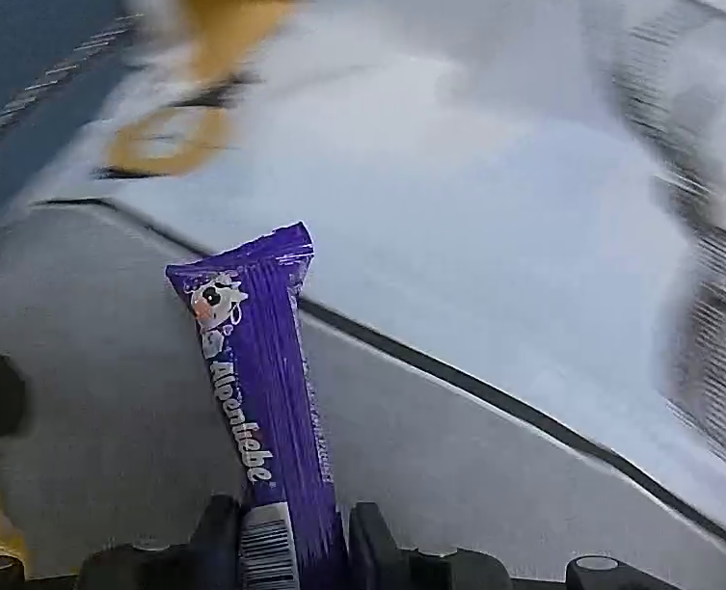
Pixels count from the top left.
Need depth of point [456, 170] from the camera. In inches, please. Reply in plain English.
It's 11.4 in away.

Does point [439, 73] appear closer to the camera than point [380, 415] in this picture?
No.

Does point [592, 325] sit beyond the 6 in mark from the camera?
Yes.

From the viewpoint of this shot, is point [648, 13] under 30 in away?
Yes.

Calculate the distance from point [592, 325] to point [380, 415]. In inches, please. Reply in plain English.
About 3.4 in apart.

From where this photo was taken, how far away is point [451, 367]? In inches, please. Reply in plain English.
Point [451, 367] sits about 8.8 in away.

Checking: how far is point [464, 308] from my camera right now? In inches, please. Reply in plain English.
Estimated at 9.4 in.

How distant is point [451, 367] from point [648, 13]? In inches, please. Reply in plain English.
Somewhere around 7.1 in.

